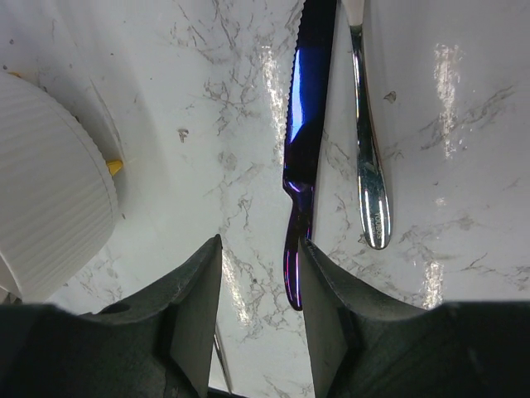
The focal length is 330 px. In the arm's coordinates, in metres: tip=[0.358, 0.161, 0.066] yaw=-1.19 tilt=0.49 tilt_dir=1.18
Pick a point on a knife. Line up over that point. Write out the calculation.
Knife: pixel (308, 93)
Going straight down, the gripper lands at: (289, 195)
Error right in the image ≈ 0.008 m
Error up in the image ≈ 0.058 m
Image right, in the arm's axes = (cos(yaw), sin(yaw)) = (cos(-1.19), sin(-1.19)) = (0.372, -0.928)
Image up, in the arm's axes = (-sin(yaw), cos(yaw)) = (0.928, 0.372)
Move = error right × image right + error up × image up = 0.008 × (0.372, -0.928) + 0.058 × (0.928, 0.372) = (0.057, 0.014) m
Target = tip + move = (0.358, 0.161) + (0.057, 0.014) = (0.415, 0.175) m
Distance to move = √(0.057² + 0.014²) = 0.059 m
Lined up before moving (within 0.02 m)? 0.059 ≥ 0.02, so no
